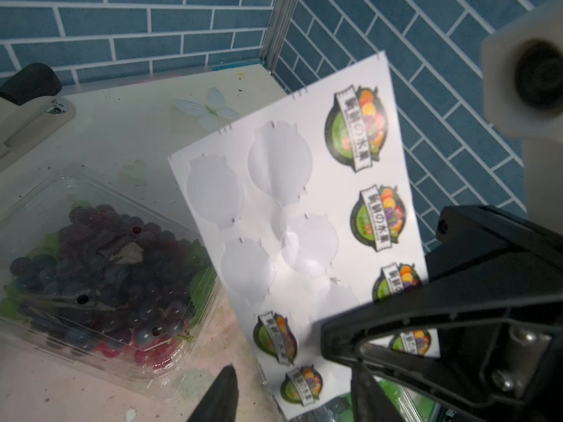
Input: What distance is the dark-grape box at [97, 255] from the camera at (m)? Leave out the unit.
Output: 0.237
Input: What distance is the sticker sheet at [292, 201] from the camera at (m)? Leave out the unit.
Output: 0.089
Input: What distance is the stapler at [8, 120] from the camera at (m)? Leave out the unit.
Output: 0.310
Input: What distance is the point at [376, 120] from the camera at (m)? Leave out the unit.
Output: 0.079
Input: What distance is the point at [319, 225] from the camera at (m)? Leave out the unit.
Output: 0.091
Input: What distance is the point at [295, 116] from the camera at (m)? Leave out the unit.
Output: 0.082
